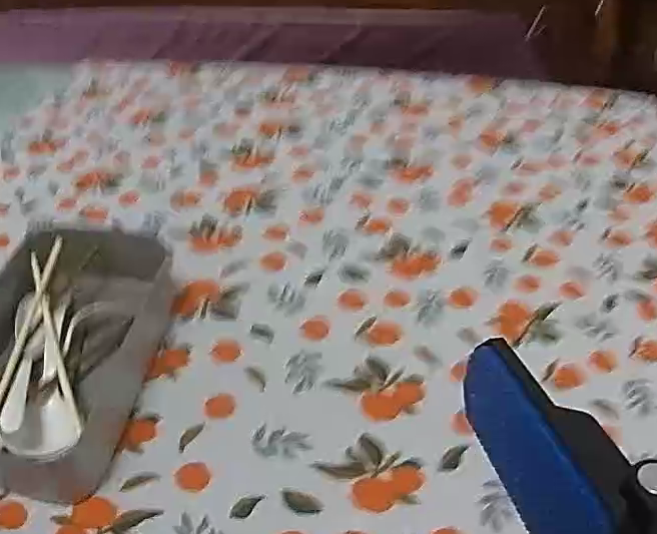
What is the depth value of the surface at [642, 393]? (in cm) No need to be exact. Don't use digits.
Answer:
forty-one centimetres
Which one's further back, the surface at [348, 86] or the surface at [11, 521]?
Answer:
the surface at [348, 86]
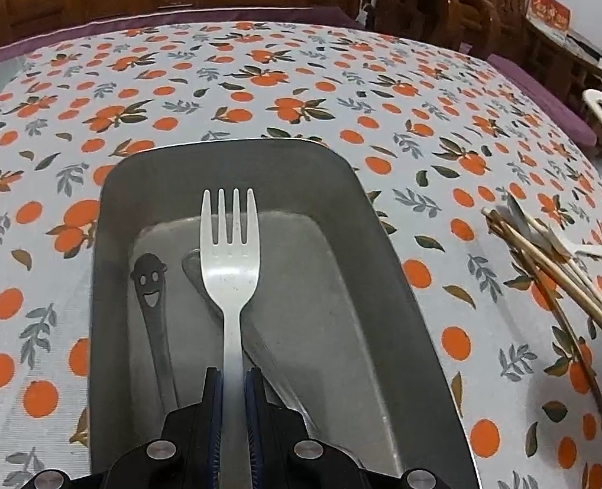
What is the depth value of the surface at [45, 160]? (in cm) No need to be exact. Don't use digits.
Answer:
twenty-three centimetres
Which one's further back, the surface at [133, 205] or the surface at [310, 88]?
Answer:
the surface at [310, 88]
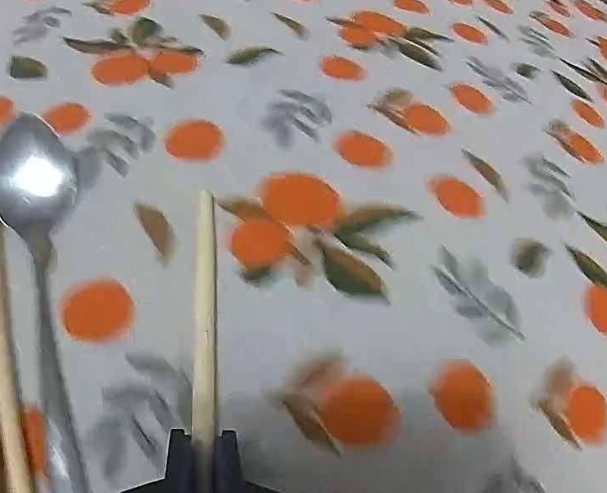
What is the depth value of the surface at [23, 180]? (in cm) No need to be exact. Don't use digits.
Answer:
fifteen centimetres
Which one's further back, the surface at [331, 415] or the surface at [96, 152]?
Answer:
the surface at [96, 152]
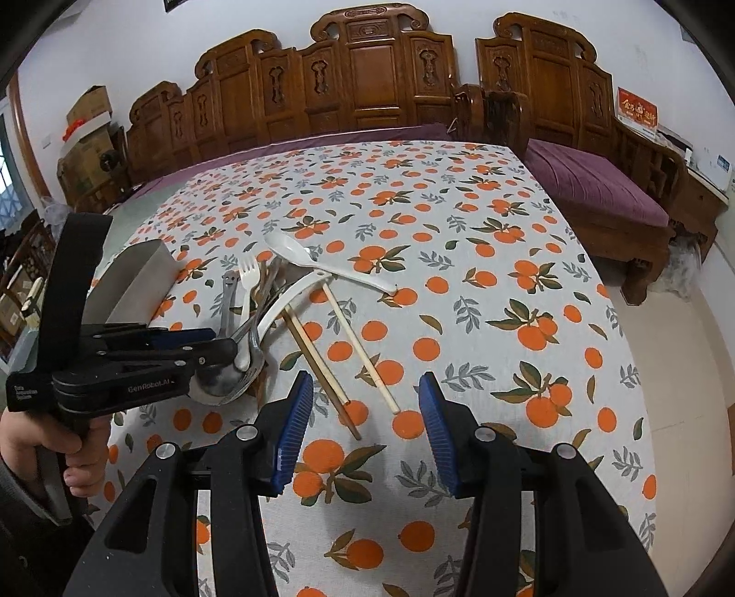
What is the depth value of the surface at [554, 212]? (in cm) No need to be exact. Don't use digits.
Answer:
thirty-two centimetres
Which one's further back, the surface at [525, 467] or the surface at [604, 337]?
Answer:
the surface at [604, 337]
